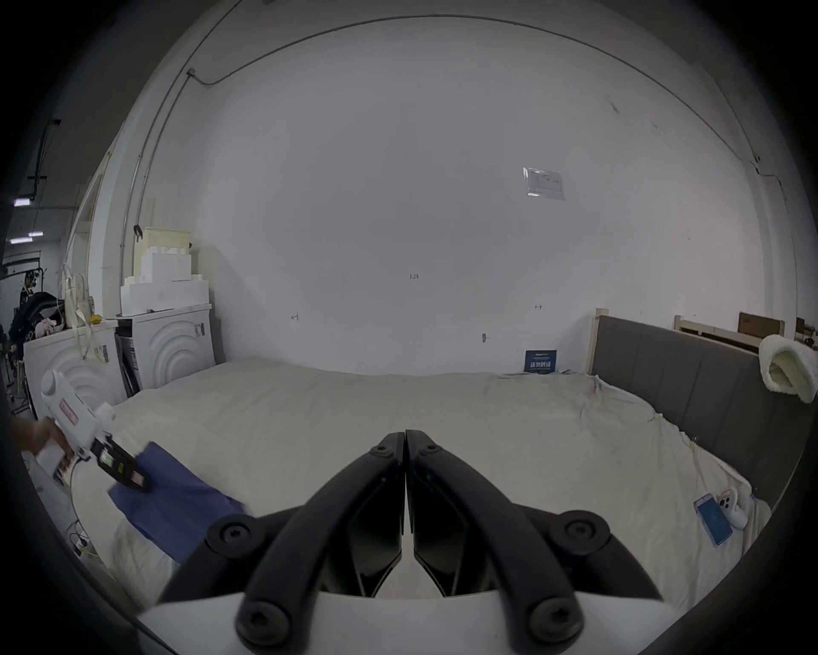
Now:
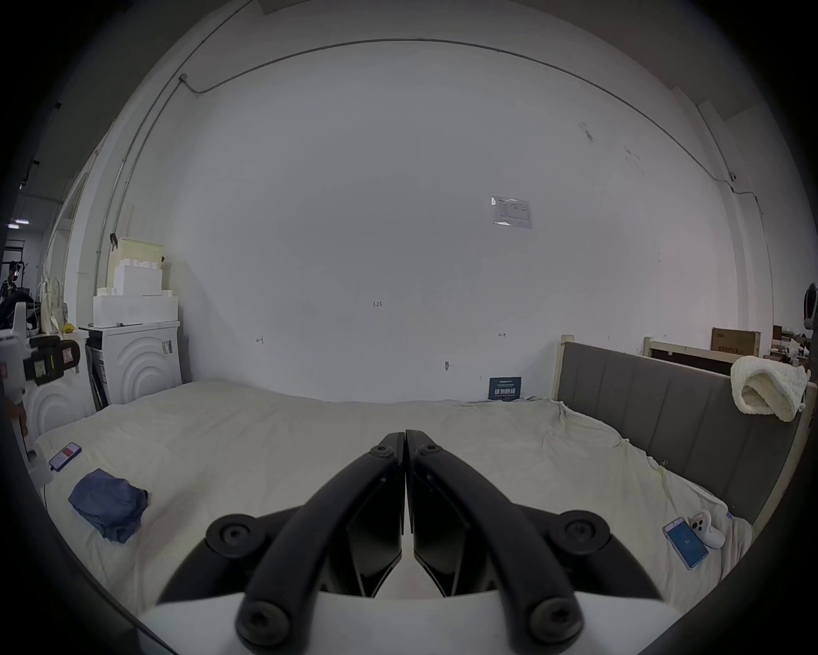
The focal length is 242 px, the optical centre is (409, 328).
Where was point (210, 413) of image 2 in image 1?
[247, 391]
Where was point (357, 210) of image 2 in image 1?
[388, 184]
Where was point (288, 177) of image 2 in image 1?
[315, 155]
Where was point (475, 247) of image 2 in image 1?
[509, 219]
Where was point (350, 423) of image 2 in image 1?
[390, 395]
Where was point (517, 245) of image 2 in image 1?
[550, 217]
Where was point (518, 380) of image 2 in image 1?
[553, 353]
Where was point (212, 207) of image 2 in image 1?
[238, 190]
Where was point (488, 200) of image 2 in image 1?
[518, 171]
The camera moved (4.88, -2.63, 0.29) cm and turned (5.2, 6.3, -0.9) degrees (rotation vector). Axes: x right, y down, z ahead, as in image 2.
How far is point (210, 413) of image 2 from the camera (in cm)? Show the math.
In image 1: (247, 391)
Lens distortion: too large to triangulate
Depth by eye ≈ 72.3 cm
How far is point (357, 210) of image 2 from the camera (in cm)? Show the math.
In image 1: (388, 184)
Lens distortion: too large to triangulate
Depth by eye ≈ 110.8 cm
